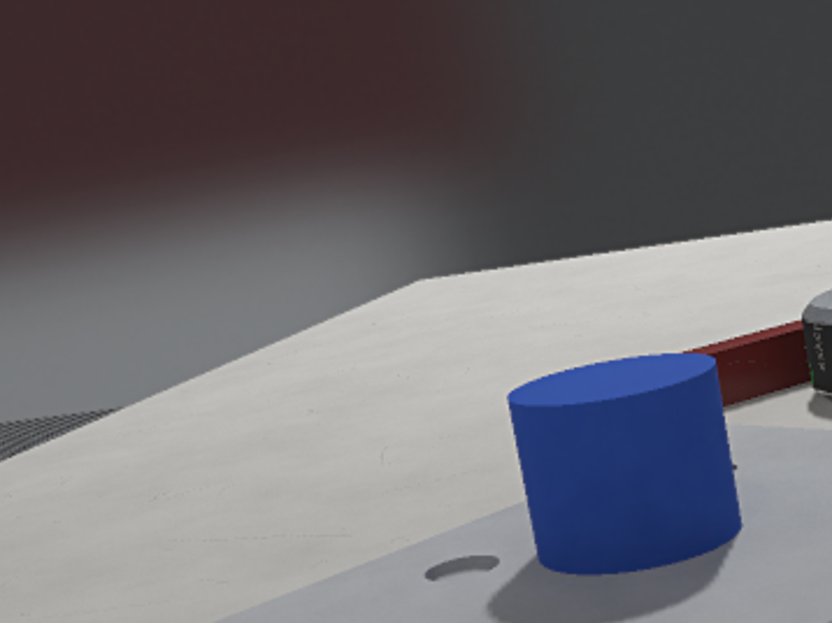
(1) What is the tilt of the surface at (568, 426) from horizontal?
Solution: 90 deg.
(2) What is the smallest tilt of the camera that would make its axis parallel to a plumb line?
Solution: 83 deg.
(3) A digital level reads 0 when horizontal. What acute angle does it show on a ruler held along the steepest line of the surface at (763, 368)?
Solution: 90 deg.
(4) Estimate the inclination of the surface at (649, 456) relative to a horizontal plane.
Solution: 90 deg.
